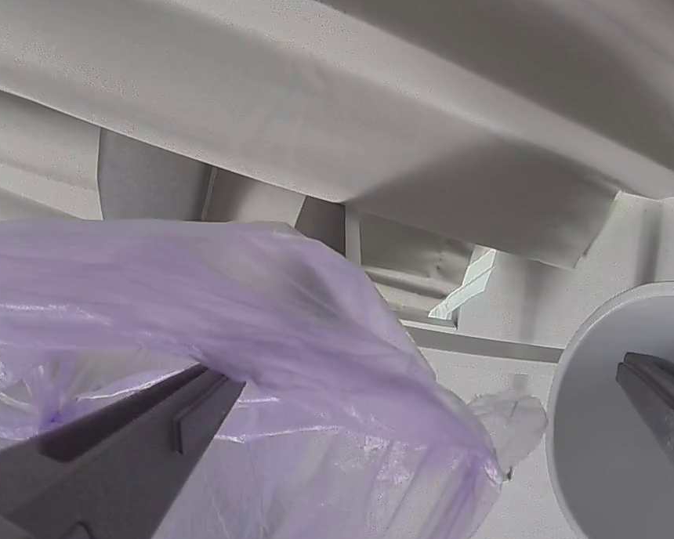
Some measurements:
What distance separates pixel (315, 101) from the camera? (Unit: metres)
Answer: 0.423
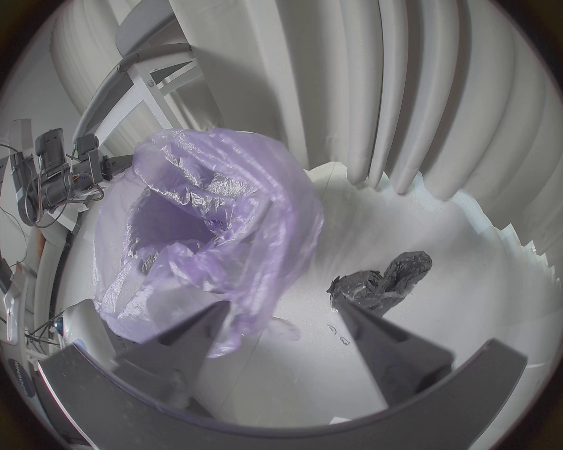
What distance separates pixel (291, 119) from the camera? (Unit: metres)
Answer: 0.318
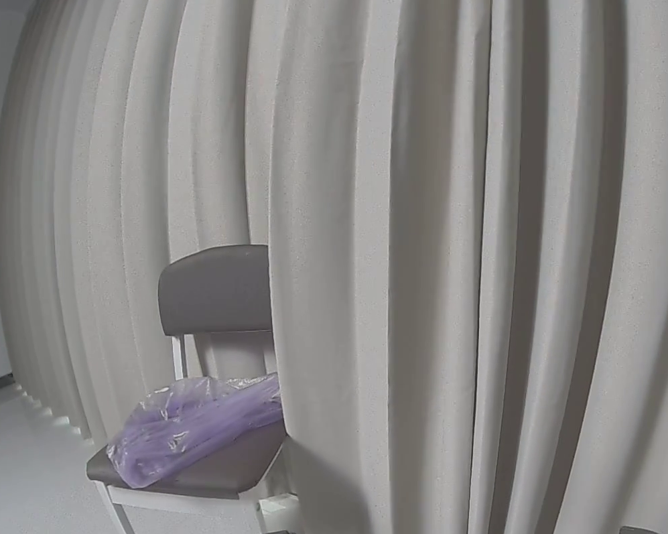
What distance separates pixel (508, 506) from the camera? (Unit: metres)
Answer: 0.483
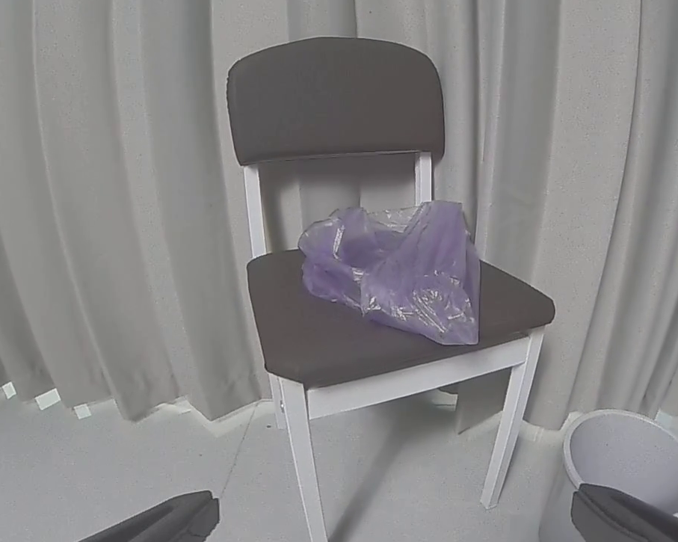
What distance separates pixel (146, 329) from the camera? (Unit: metres)
Answer: 0.867
